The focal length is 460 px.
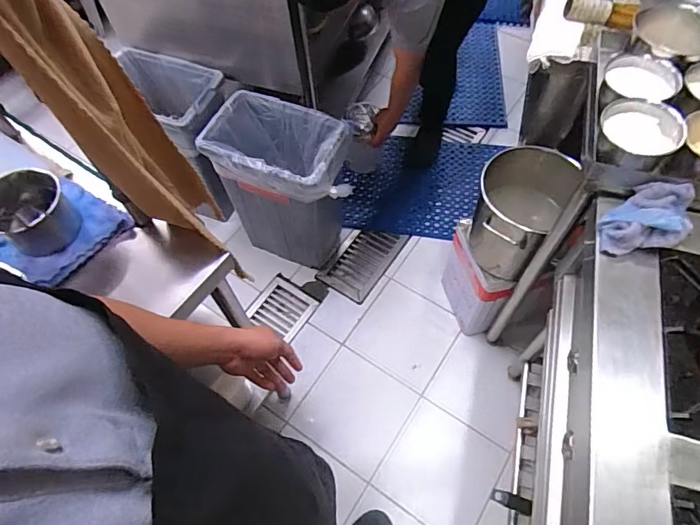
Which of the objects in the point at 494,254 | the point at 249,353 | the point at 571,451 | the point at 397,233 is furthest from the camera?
the point at 397,233

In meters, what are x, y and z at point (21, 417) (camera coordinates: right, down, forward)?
(-0.145, 0.068, 0.205)

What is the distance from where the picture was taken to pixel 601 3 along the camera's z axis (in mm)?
1057

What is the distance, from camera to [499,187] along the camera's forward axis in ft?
4.215

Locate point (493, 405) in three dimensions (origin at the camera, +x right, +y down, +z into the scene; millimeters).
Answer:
(446, 446, 1442)

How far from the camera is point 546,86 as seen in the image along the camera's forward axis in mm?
1129

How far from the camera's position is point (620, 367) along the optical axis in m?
0.677

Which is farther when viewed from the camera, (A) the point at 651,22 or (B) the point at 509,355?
(B) the point at 509,355

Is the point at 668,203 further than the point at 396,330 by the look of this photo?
No

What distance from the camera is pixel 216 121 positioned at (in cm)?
133.9

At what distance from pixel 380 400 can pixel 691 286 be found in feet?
3.152

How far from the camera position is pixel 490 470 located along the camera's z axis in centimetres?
134.5

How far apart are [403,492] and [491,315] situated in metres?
0.616

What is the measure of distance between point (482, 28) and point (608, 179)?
6.249 feet

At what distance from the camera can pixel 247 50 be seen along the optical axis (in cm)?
134.1

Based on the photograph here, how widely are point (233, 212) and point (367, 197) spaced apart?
1.712 ft

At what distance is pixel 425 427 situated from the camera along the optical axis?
1431 millimetres

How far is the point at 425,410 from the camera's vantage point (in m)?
1.455

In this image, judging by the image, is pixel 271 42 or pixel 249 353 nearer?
pixel 249 353

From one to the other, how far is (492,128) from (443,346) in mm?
1062

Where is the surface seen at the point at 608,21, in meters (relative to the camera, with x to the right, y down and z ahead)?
(0.600, -0.558, 1.075)

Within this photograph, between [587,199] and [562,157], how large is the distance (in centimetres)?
33.5

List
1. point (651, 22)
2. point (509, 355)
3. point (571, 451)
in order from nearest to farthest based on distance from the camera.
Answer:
point (571, 451), point (651, 22), point (509, 355)
